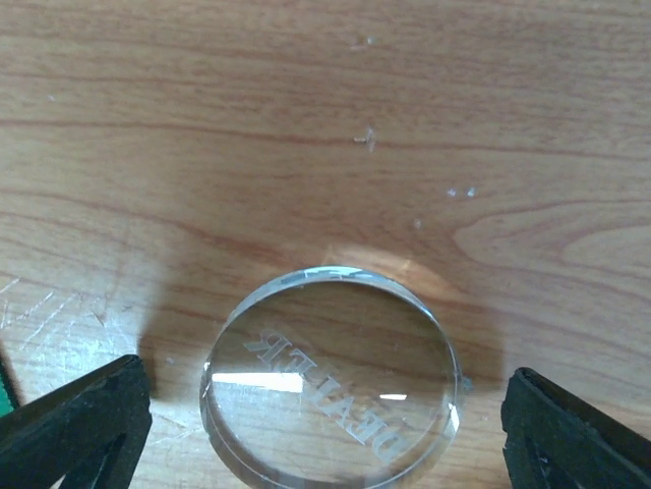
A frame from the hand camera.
> Could you tell me how far apart the spot at 136,349 and the spot at 72,214 really are (millimeters)? A rough figure will do. Tell me briefly.
The spot at 72,214 lies at a distance from the spot at 136,349 of about 35 mm.
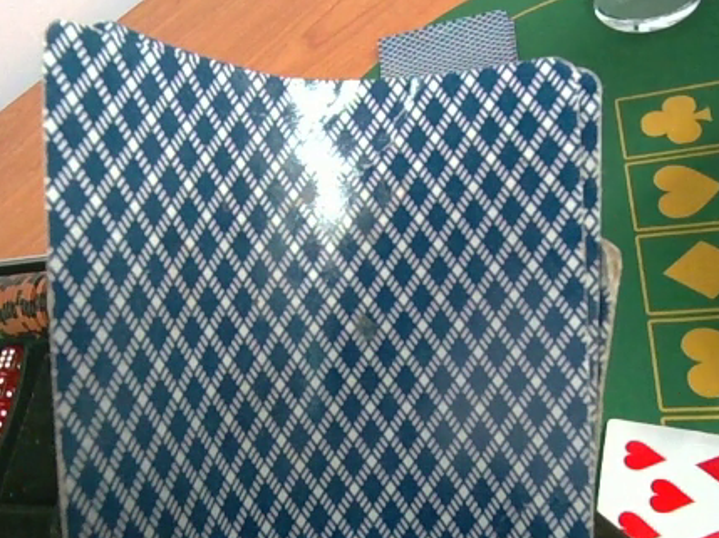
> Could you tell me how far apart the spot at 212,161 and the spot at 166,9 really are (millimeters)? A rough figure will do. Tell me briefly.
The spot at 166,9 lies at a distance from the spot at 212,161 of about 572 mm.
